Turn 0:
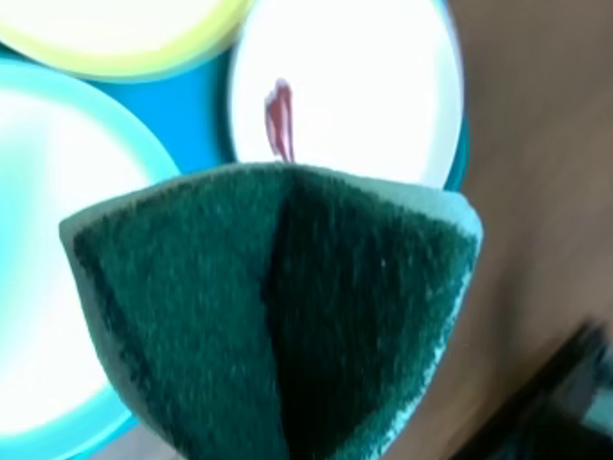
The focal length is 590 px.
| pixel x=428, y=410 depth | 0.478 metres |
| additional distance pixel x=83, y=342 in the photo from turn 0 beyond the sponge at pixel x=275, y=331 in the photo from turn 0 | 0.218 metres |
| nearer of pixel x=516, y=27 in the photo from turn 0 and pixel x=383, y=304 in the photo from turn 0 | pixel x=383, y=304 in the photo from turn 0 |
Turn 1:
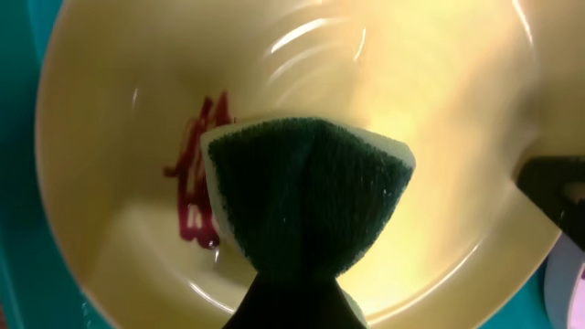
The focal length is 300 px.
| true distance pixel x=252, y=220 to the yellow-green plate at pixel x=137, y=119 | 0.048 metres |
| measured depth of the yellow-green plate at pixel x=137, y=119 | 0.086 metres |
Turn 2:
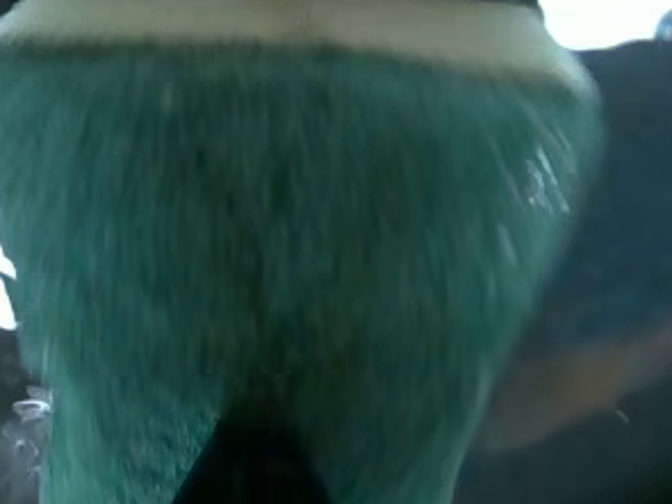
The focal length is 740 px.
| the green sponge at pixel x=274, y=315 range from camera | 0.085 metres |
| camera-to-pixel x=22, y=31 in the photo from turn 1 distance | 0.080 metres |
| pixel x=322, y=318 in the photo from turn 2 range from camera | 0.086 metres |
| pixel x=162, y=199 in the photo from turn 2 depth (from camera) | 0.079 metres |
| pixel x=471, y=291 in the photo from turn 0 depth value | 0.488 metres |
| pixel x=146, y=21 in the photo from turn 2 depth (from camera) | 0.076 metres |
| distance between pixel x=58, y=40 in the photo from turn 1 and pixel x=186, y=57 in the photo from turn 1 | 0.031 metres |
